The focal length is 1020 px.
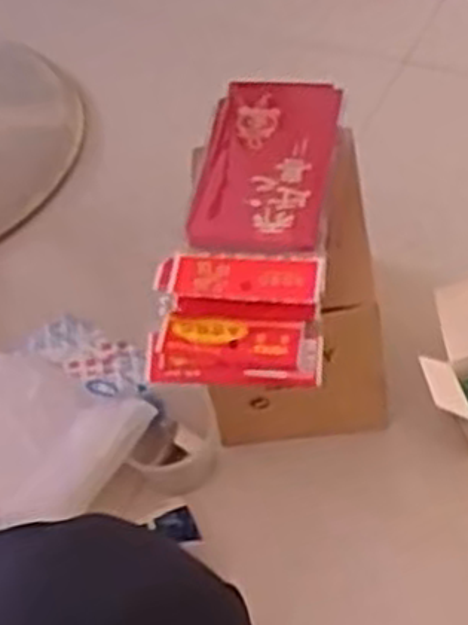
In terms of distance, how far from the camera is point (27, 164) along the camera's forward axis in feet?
3.374

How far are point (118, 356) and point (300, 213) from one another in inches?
9.53

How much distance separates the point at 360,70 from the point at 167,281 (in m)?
0.537

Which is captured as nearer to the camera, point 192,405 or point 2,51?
point 192,405

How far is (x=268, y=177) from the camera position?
71.2cm

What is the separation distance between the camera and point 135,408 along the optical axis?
775mm

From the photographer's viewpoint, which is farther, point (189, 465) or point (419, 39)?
point (419, 39)

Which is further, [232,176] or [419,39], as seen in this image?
[419,39]

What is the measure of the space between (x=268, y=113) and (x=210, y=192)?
0.288 feet

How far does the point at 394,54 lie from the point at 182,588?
85.0 cm

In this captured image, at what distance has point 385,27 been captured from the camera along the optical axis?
45.18 inches

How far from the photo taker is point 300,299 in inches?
25.93

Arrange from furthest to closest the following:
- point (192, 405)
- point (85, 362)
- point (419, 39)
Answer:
1. point (419, 39)
2. point (85, 362)
3. point (192, 405)

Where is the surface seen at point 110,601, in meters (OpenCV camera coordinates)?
(-0.047, 0.112, 0.410)

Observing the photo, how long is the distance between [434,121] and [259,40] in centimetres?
32.7

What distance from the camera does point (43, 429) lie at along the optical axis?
2.603 ft

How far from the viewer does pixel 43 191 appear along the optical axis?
3.386ft

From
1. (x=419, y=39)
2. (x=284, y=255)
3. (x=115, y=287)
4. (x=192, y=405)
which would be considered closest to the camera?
(x=284, y=255)

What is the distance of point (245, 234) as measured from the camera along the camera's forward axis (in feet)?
2.273

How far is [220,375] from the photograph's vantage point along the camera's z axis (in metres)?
0.682

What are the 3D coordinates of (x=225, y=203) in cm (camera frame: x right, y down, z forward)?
(-0.6, -7.6, 70.8)

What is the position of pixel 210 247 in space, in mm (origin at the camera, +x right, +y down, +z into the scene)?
(-16, -44, 697)

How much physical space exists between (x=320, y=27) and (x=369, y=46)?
0.071m
